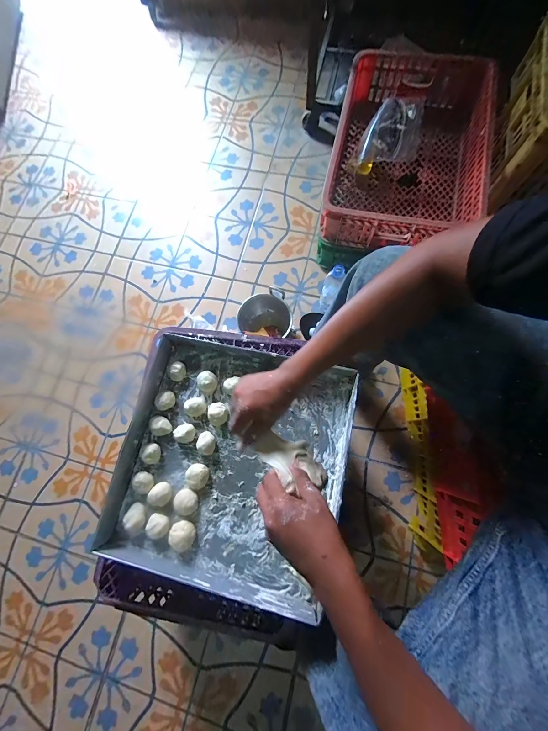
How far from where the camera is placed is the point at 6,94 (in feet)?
4.466

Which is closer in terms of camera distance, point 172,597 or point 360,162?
point 172,597

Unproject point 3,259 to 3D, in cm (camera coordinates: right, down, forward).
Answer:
(-111.0, -43.4, 111.3)

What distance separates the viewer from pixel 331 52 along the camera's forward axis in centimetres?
108.4

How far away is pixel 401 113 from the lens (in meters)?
0.783

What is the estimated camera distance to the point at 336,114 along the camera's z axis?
1082 mm

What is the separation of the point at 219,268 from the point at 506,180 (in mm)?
914

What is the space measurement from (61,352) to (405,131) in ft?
4.408

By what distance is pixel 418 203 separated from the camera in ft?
2.845

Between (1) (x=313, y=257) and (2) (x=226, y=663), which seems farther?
(1) (x=313, y=257)

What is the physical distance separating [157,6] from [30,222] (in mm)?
1349

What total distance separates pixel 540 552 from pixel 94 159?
185.5cm

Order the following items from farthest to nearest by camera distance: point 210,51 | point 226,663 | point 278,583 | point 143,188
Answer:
point 210,51 → point 143,188 → point 226,663 → point 278,583

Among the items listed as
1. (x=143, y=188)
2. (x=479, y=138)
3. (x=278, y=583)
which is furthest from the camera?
(x=143, y=188)

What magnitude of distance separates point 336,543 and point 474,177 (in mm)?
1005

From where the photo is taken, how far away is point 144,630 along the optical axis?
0.762 m

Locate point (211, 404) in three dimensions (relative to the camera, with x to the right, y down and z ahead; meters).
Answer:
(-0.138, 0.087, 0.602)

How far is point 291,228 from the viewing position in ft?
3.430

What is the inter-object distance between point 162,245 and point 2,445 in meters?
0.905

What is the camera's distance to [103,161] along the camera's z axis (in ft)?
3.950

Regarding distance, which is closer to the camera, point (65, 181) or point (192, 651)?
point (192, 651)

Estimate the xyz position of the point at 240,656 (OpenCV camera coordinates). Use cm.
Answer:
(-8.9, 78.3, 73.1)

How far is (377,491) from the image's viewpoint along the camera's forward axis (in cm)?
81.9
